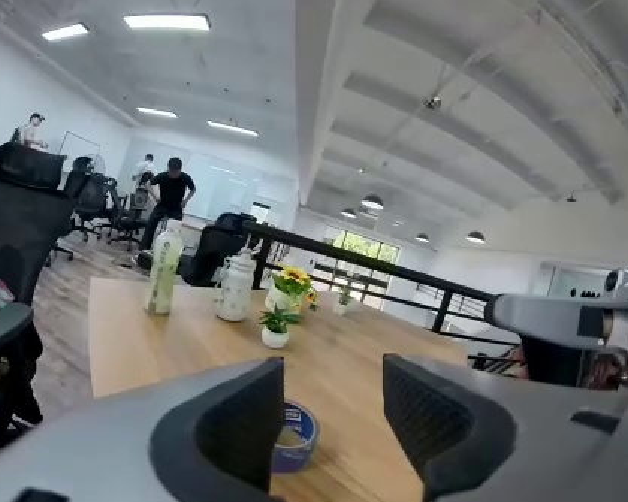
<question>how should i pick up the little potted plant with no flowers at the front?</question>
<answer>grip it gently by the white pot and keep it upright so you don't crush the leaves.</answer>
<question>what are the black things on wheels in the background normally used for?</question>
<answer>sitting at a desk</answer>
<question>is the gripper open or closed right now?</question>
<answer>it's open</answer>
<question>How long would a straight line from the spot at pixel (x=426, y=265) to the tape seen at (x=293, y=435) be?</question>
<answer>649cm</answer>
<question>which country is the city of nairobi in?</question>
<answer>kenya</answer>
